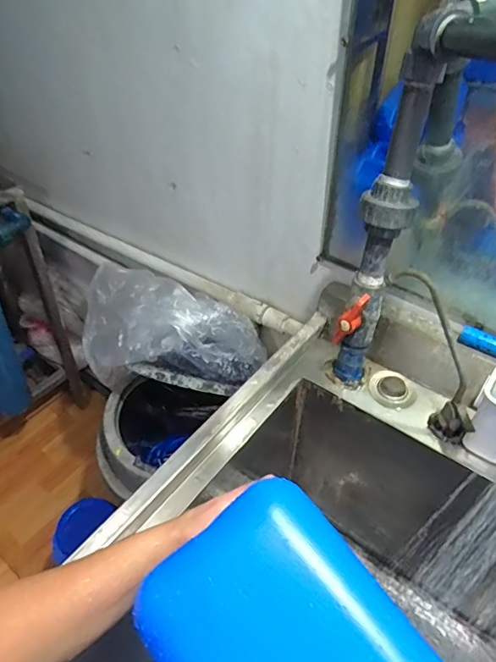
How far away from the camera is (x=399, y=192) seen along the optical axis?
0.582 m

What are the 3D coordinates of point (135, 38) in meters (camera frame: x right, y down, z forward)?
(-0.205, -0.535, 0.869)

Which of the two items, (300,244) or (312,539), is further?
(300,244)

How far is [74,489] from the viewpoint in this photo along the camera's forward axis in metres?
1.644

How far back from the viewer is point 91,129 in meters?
1.147

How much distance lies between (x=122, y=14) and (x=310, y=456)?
955mm

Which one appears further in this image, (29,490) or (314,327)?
(29,490)

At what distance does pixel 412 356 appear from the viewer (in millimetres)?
749

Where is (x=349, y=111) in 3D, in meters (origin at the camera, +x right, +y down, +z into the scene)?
(0.513, -1.105, 2.390)

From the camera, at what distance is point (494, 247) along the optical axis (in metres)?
0.646

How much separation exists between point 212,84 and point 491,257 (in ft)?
1.760

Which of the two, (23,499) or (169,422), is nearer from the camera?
(169,422)

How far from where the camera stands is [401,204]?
587 mm

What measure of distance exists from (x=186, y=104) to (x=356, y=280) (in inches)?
20.66

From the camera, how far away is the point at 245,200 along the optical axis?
94.1cm

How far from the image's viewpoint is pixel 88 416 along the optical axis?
184.3 cm

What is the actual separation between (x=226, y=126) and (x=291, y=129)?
0.521 ft

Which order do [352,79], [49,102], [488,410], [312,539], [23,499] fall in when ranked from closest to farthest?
[312,539] < [488,410] < [49,102] < [23,499] < [352,79]

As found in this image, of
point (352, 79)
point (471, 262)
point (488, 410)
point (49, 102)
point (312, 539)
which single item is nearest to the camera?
point (312, 539)

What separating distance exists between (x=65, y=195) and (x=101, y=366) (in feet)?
2.251

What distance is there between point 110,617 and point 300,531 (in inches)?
7.41

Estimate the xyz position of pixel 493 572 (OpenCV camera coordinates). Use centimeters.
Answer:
(42.7, 42.0, 82.6)

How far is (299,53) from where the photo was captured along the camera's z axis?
2.219ft
